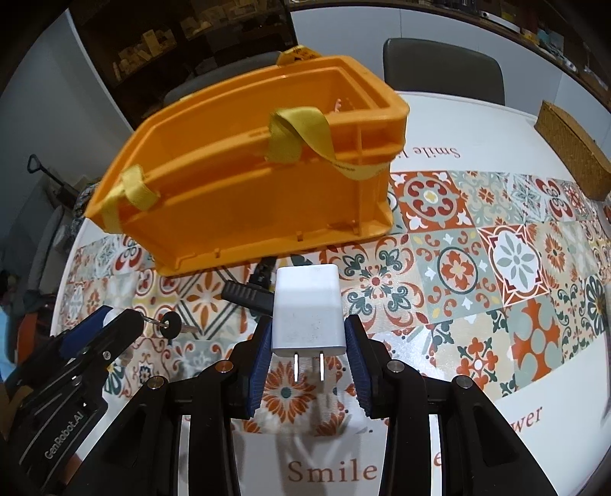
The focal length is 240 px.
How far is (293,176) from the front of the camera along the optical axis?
0.163m

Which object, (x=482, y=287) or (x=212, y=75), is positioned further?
(x=212, y=75)

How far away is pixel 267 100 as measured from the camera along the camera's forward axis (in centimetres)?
24.5

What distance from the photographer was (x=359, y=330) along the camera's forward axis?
0.100 meters

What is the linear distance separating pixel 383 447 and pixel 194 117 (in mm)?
430

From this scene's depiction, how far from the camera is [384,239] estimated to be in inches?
9.62

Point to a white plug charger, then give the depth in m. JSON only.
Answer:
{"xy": [306, 311], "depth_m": 0.111}

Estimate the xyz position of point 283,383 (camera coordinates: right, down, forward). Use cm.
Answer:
(-2.3, 11.0, 19.5)

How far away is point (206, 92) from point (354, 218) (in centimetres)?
24.8

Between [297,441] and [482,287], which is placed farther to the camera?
[482,287]

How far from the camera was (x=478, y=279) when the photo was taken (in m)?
0.204

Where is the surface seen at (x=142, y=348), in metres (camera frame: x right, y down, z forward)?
(-0.214, 0.111, 0.232)

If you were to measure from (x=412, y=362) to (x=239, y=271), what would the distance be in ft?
0.666

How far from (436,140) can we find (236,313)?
0.391 metres

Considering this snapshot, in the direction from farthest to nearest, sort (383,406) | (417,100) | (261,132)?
(417,100), (261,132), (383,406)

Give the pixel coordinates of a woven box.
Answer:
(573, 149)

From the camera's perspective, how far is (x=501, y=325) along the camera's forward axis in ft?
0.579

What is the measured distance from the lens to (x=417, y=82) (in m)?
0.395

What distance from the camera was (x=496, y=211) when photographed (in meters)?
0.235
